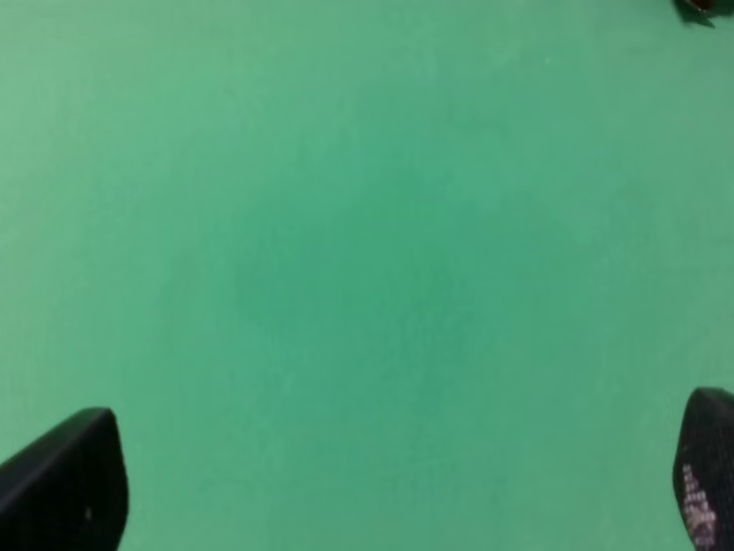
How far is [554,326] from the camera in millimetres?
371

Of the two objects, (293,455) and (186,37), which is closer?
(293,455)

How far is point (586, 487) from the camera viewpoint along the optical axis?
1.100 feet

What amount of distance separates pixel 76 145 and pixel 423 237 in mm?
205

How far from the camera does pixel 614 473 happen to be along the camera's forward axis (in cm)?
33.9

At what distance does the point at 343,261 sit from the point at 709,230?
21.2 centimetres

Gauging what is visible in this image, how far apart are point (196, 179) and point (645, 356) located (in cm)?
26.2

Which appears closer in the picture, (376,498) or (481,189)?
(376,498)

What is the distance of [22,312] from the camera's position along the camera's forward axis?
1.165ft

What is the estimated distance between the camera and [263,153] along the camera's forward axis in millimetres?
408

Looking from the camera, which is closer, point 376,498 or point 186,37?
point 376,498

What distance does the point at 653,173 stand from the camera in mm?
419

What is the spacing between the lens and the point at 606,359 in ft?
1.197

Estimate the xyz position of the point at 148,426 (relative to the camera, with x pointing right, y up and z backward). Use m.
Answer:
(-0.103, -0.074, -0.334)

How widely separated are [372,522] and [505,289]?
14.0 cm

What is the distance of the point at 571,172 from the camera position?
0.416m

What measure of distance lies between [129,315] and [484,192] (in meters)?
0.207

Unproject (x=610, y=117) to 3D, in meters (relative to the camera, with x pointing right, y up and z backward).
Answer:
(0.152, 0.095, -0.436)

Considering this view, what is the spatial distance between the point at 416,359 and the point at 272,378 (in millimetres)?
74

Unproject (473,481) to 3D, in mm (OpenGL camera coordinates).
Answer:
(51, -100, -333)

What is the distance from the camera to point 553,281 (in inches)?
15.08
